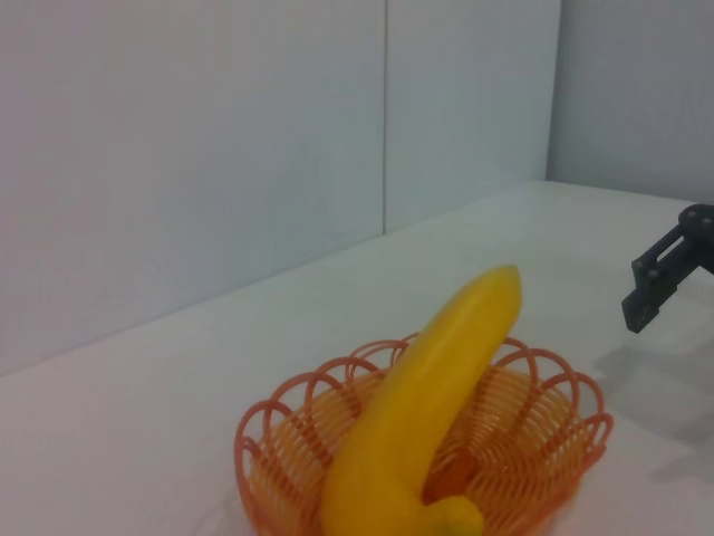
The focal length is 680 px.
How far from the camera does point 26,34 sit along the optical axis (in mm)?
373

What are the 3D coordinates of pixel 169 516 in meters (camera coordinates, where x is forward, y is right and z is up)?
(0.297, -0.078, -0.106)

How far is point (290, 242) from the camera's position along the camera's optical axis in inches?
22.73

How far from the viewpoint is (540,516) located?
25.5 cm

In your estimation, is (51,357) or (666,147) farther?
(666,147)

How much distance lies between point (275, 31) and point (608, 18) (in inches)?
20.02

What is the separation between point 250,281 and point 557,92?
1.812 ft

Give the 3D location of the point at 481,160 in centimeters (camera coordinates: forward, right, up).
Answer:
(79.2, 15.3, 12.9)

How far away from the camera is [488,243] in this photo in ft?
2.159

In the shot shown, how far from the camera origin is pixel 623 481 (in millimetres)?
318

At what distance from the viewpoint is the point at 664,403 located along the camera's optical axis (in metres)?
0.382

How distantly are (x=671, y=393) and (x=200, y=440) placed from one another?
0.866ft

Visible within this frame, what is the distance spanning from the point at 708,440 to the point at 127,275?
36.1cm

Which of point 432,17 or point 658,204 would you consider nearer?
point 432,17

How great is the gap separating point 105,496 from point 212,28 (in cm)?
30.8

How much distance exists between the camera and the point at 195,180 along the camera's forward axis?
0.484 metres

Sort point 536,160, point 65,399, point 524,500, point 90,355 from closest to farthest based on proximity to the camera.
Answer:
point 524,500 < point 65,399 < point 90,355 < point 536,160

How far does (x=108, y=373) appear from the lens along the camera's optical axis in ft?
1.369

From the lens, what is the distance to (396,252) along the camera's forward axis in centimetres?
63.3

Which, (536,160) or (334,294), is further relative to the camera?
(536,160)

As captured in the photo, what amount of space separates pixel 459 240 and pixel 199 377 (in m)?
0.336

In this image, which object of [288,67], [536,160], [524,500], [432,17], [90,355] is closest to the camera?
[524,500]

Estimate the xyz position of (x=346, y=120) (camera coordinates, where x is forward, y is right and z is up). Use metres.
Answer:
(0.593, -0.003, 0.132)
